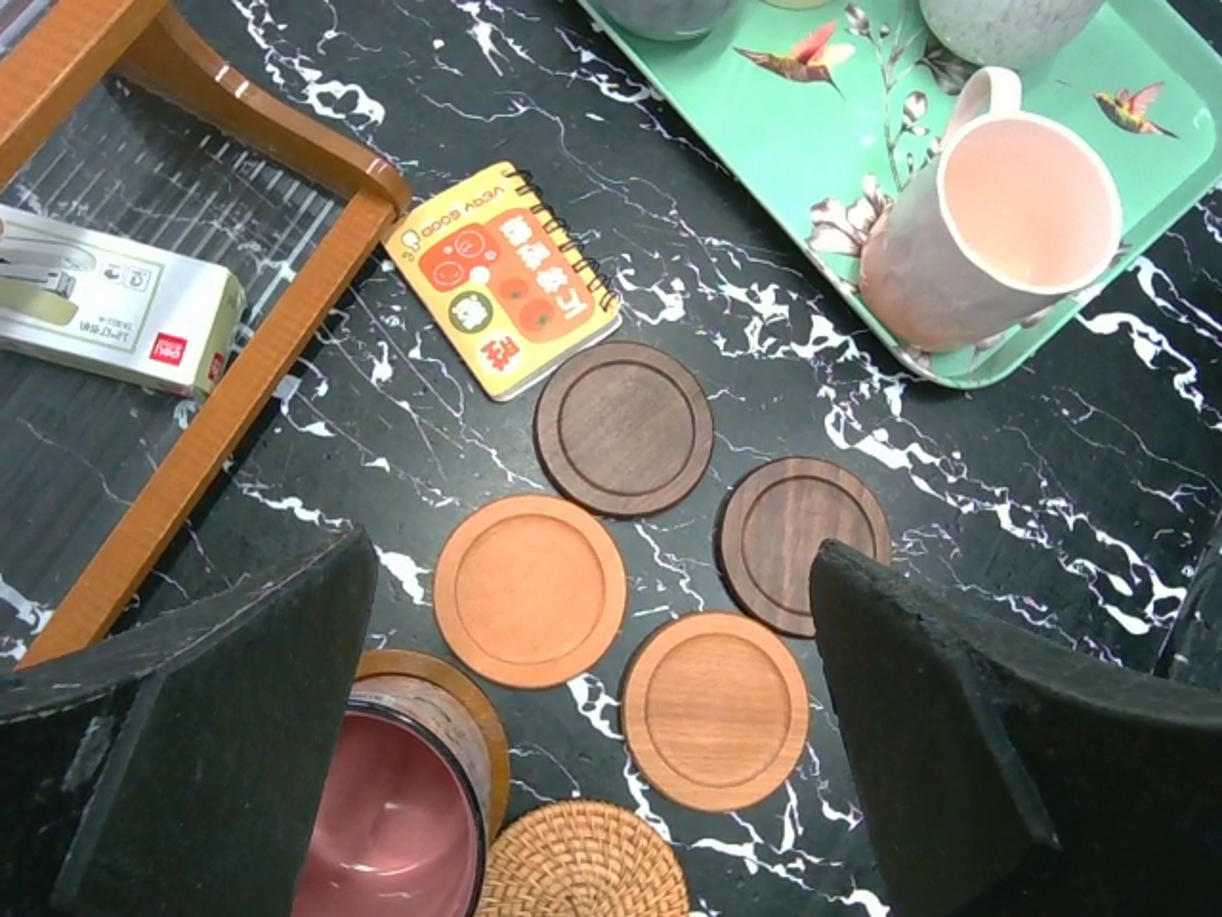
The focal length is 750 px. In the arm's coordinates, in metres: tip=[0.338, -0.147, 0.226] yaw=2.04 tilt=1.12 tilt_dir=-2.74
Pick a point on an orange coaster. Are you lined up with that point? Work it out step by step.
Orange coaster: at (529, 589)
Going straight down, the gripper lands at: (530, 610)
Error right in the picture ≈ -0.001 m
Error up in the picture ≈ 0.009 m
Picture right, in the arm's axes = (cos(yaw), sin(yaw)) = (cos(2.04), sin(2.04)) = (-0.452, 0.892)
Picture up, in the arm's axes = (-sin(yaw), cos(yaw)) = (-0.892, -0.452)
Move = error right × picture right + error up × picture up = -0.001 × (-0.452, 0.892) + 0.009 × (-0.892, -0.452) = (-0.008, -0.005) m
Target = tip + move = (0.338, -0.147) + (-0.008, -0.005) = (0.330, -0.152) m
Distance to move = √((-0.008)² + (-0.005)²) = 0.009 m
Lined up (within 0.02 m)? 0.009 < 0.02, so yes
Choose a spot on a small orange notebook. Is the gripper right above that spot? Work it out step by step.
Small orange notebook: at (503, 276)
Going straight down, the gripper lands at: (530, 610)
Error right in the picture ≈ -0.018 m
Error up in the picture ≈ 0.163 m
Picture right, in the arm's axes = (cos(yaw), sin(yaw)) = (cos(2.04), sin(2.04)) = (-0.452, 0.892)
Picture up, in the arm's axes = (-sin(yaw), cos(yaw)) = (-0.892, -0.452)
Move = error right × picture right + error up × picture up = -0.018 × (-0.452, 0.892) + 0.163 × (-0.892, -0.452) = (-0.137, -0.090) m
Target = tip + move = (0.338, -0.147) + (-0.137, -0.090) = (0.201, -0.237) m
Distance to move = √((-0.137)² + (-0.090)²) = 0.164 m
Lined up (within 0.02 m)? 0.164 ≥ 0.02, so no
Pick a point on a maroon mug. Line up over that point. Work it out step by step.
Maroon mug: at (392, 831)
Going straight down, the gripper lands at: (530, 610)
Error right in the picture ≈ -0.056 m
Error up in the picture ≈ -0.095 m
Picture right, in the arm's axes = (cos(yaw), sin(yaw)) = (cos(2.04), sin(2.04)) = (-0.452, 0.892)
Picture up, in the arm's axes = (-sin(yaw), cos(yaw)) = (-0.892, -0.452)
Move = error right × picture right + error up × picture up = -0.056 × (-0.452, 0.892) + (-0.095) × (-0.892, -0.452) = (0.110, -0.007) m
Target = tip + move = (0.338, -0.147) + (0.110, -0.007) = (0.448, -0.154) m
Distance to move = √(0.110² + (-0.007)²) = 0.110 m
Lined up already (within 0.02 m)? 0.110 ≥ 0.02, so no
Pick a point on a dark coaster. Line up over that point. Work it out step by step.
Dark coaster: at (623, 428)
Going straight down, the gripper lands at: (530, 610)
Error right in the picture ≈ 0.043 m
Error up in the picture ≈ 0.088 m
Picture right, in the arm's axes = (cos(yaw), sin(yaw)) = (cos(2.04), sin(2.04)) = (-0.452, 0.892)
Picture up, in the arm's axes = (-sin(yaw), cos(yaw)) = (-0.892, -0.452)
Move = error right × picture right + error up × picture up = 0.043 × (-0.452, 0.892) + 0.088 × (-0.892, -0.452) = (-0.098, -0.001) m
Target = tip + move = (0.338, -0.147) + (-0.098, -0.001) = (0.240, -0.148) m
Distance to move = √((-0.098)² + (-0.001)²) = 0.098 m
Lined up already (within 0.02 m)? 0.098 ≥ 0.02, so no
